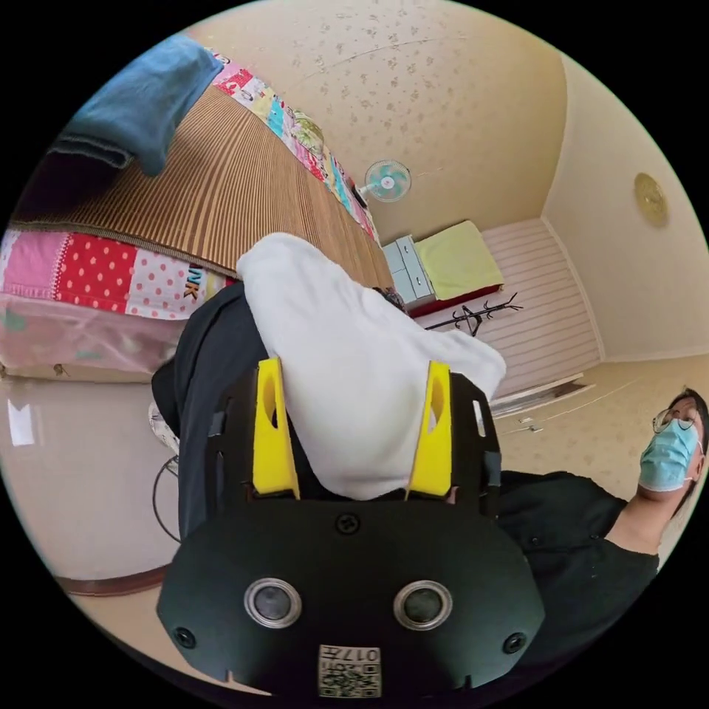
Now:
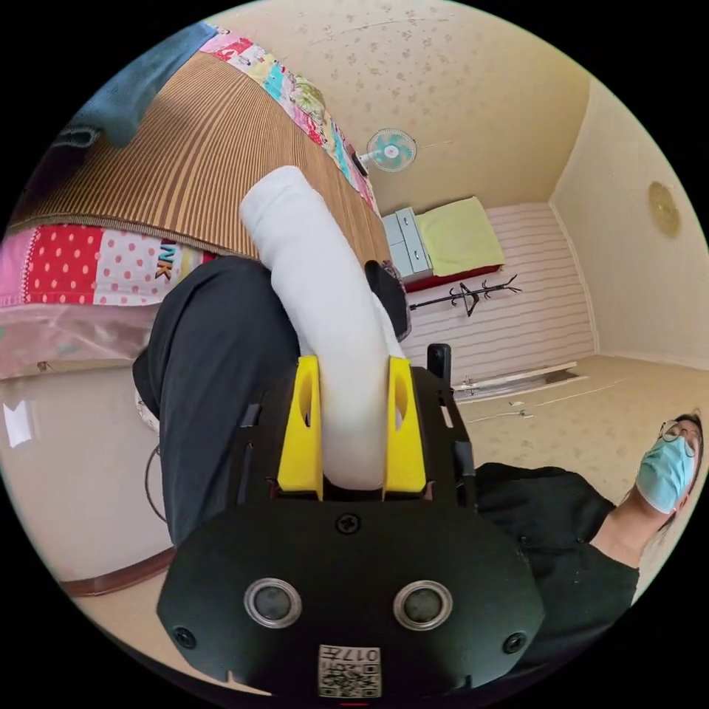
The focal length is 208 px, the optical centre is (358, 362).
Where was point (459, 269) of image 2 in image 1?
[460, 292]
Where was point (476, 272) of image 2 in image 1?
[477, 293]
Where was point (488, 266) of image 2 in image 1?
[488, 286]
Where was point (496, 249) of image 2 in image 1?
[494, 269]
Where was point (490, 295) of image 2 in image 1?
[492, 315]
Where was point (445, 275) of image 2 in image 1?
[447, 298]
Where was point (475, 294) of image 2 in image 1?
[478, 315]
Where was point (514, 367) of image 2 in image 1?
[521, 384]
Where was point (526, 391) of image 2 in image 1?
[534, 406]
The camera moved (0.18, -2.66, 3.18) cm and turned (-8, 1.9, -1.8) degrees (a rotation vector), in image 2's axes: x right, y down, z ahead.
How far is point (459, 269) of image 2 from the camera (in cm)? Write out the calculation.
Same point in image 1: (460, 292)
Lens distortion: too large to triangulate
Estimated depth ≈ 248.2 cm
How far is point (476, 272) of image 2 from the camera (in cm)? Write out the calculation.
Same point in image 1: (477, 293)
Lens distortion: too large to triangulate
Estimated depth ≈ 251.1 cm
